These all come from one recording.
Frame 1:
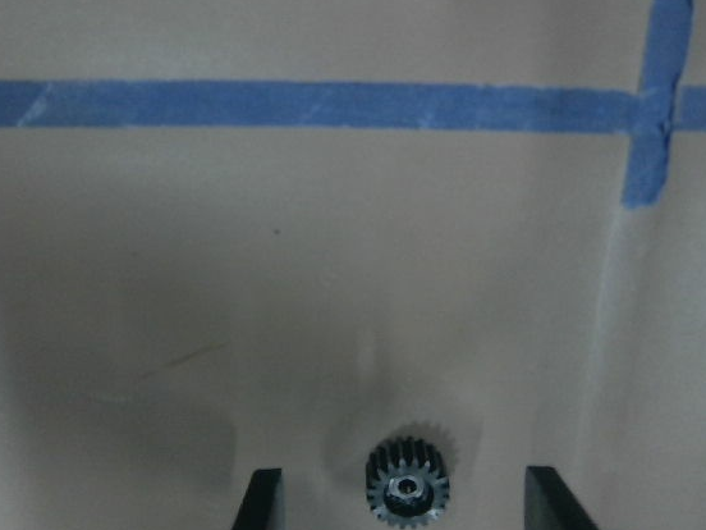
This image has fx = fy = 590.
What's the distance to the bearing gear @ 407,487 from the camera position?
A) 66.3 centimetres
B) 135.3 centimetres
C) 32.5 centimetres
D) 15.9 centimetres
D)
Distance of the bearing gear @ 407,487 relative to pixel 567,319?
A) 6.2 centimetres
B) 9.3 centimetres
A)
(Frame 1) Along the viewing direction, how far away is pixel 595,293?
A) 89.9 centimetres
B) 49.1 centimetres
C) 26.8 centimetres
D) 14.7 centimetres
D)
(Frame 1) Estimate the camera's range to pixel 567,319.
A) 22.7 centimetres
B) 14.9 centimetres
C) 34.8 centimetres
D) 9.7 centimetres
B)
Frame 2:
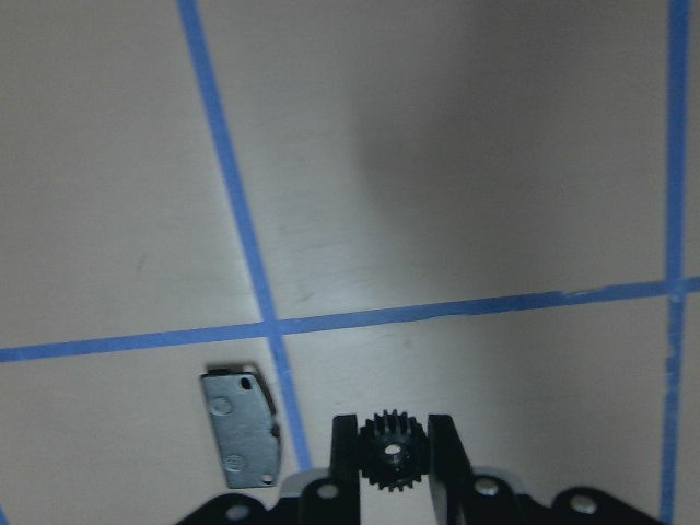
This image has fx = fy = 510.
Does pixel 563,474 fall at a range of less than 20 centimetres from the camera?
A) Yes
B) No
B)
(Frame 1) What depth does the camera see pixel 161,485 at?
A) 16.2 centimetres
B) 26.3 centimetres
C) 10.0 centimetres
A)
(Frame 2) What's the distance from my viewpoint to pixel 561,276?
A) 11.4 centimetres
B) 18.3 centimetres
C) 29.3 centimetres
C)
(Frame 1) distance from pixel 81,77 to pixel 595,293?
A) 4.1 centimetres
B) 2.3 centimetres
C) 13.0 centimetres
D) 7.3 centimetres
C)
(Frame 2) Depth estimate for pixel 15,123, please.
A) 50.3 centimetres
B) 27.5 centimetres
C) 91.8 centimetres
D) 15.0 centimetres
B)
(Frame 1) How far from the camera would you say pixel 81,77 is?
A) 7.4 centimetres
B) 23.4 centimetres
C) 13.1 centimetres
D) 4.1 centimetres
C)
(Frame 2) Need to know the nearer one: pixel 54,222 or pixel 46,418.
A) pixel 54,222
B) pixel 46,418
A)
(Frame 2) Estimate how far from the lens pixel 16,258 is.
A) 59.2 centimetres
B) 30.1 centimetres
B)
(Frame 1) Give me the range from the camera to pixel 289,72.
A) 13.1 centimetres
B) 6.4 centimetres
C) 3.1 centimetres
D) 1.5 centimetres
A)
